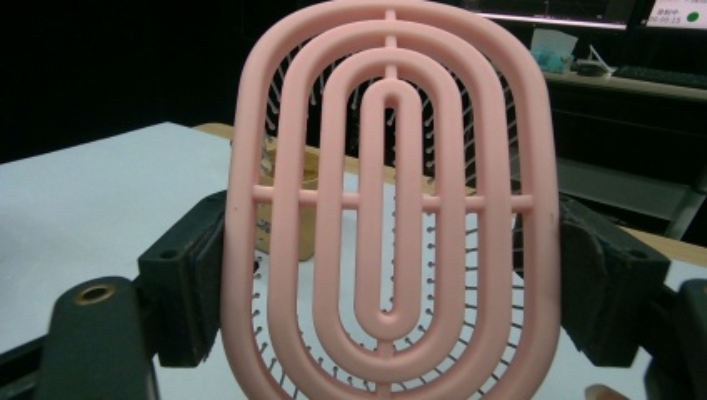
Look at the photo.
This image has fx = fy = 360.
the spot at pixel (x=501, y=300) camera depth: 3 in.
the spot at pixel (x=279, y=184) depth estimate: 3 in.
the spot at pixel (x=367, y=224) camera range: 3 in.
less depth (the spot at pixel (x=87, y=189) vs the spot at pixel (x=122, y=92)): The spot at pixel (x=87, y=189).
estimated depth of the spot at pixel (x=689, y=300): 2 in.
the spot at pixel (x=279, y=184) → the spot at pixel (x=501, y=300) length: 2 in.
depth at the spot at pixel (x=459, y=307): 3 in.
